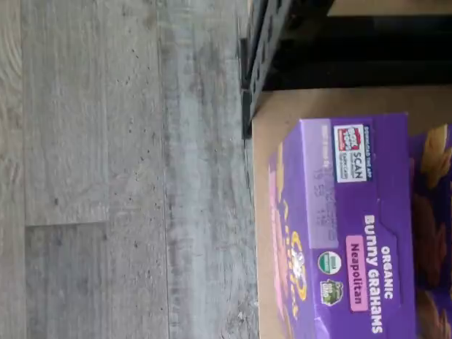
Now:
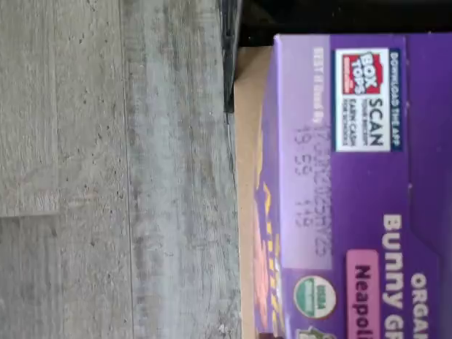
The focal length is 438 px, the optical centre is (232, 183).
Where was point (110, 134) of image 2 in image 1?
[150, 156]
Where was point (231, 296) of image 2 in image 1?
[248, 289]
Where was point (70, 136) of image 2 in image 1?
[118, 158]
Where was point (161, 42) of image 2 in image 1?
[191, 82]
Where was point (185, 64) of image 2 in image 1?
[211, 100]
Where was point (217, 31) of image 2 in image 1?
[236, 74]
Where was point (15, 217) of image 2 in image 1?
[73, 224]
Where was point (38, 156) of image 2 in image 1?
[92, 175]
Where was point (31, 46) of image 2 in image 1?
[87, 86]
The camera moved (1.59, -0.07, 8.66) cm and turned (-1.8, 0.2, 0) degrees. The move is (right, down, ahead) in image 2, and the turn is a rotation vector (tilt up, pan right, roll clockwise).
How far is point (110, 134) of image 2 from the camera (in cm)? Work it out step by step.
In image 1: (150, 156)
Lens distortion: small
Corrected for the turn = (150, 156) rotated by (1.8, -0.2, 0) degrees = (148, 142)
Parallax in x = 148 - 110 = 38 px
Pixels from centre = 148 - 232 = -84 px
Depth = (focal length × move right - pixels from centre × move ahead) / parallax = (438 × 1.59 - (-84) × 8.66) / 38 = (696.42 - (-727.44)) / 38 = 1423.86 / 38 = 37.5 cm
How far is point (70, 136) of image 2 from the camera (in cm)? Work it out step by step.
In image 1: (118, 158)
Lens distortion: small
Corrected for the turn = (118, 158) rotated by (1.8, -0.2, 0) degrees = (116, 144)
Parallax in x = 116 - 70 = 46 px
Pixels from centre = 116 - 232 = -116 px
Depth = (focal length × move right - pixels from centre × move ahead) / parallax = (438 × 1.59 - (-116) × 8.66) / 46 = (696.42 - (-1004.56)) / 46 = 1700.98 / 46 = 37.0 cm
